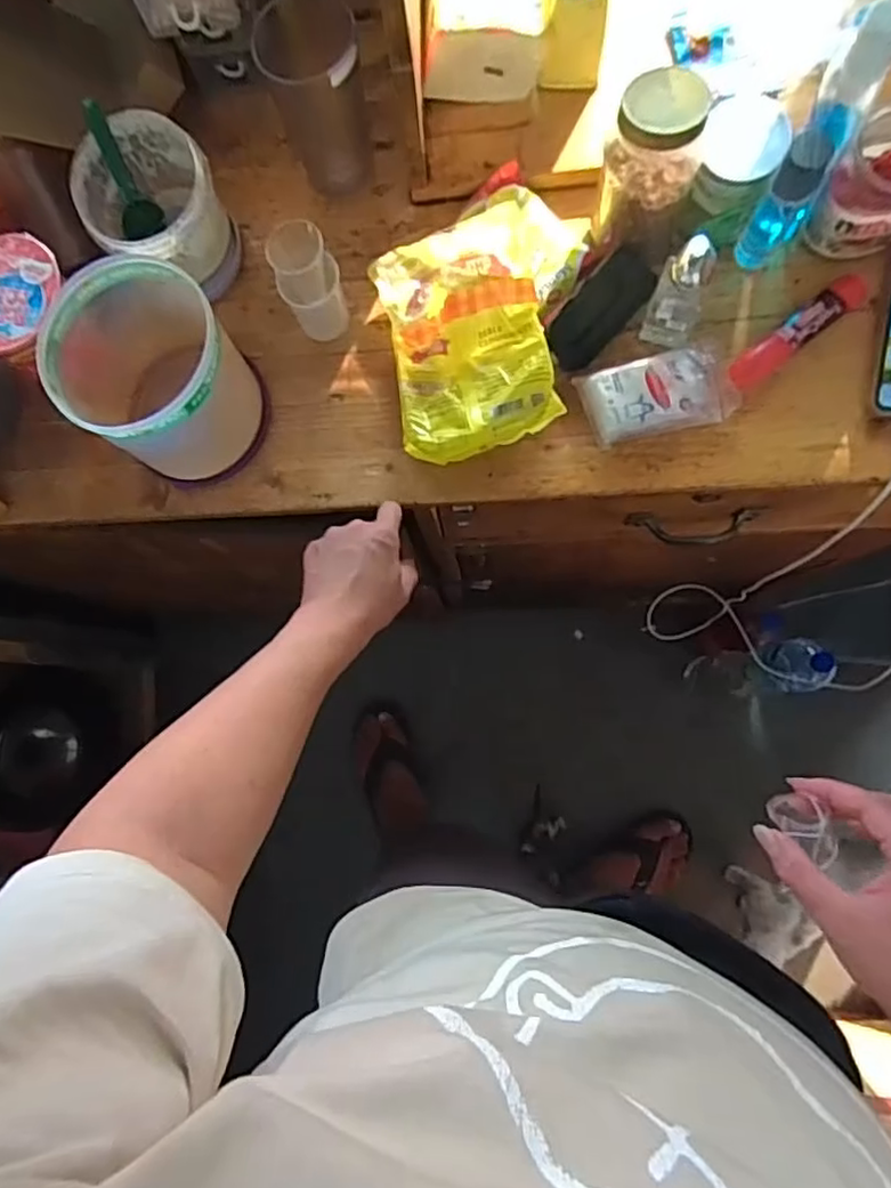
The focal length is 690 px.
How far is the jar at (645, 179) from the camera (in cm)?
55.4
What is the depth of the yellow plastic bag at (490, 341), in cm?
60.2
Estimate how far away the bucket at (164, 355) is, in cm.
59.7
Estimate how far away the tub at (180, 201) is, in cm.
63.0
